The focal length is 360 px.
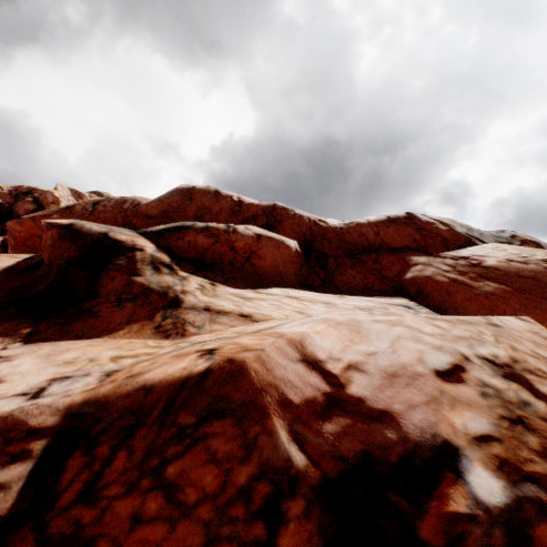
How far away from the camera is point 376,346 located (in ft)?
18.2

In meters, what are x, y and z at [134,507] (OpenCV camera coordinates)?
(-1.39, 2.33, 3.49)

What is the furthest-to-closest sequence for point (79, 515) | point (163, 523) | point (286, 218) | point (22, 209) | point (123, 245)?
point (22, 209) > point (286, 218) > point (123, 245) > point (79, 515) > point (163, 523)

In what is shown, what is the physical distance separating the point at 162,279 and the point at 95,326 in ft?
8.39

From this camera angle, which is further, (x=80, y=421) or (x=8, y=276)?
(x=8, y=276)

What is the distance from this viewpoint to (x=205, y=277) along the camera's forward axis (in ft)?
42.7

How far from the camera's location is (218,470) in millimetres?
3550

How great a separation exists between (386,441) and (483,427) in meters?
1.22

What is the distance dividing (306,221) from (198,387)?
15579mm

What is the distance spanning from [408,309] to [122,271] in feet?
33.8

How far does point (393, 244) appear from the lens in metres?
19.0

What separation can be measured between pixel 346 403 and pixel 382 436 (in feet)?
1.80

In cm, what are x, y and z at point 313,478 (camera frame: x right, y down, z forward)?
(36, 192, 336)

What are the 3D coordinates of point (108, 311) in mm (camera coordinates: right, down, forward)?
(-5102, 1156, 10645)

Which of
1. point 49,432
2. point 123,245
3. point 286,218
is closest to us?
point 49,432

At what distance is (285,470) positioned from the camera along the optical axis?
3.42m

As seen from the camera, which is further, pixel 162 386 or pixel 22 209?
pixel 22 209

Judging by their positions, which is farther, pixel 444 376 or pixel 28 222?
pixel 28 222

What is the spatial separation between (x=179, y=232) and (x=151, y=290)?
4.92 meters

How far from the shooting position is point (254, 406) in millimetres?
4014

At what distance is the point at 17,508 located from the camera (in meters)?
3.86

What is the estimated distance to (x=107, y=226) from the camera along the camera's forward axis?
584 inches

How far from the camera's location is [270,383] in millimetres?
4313
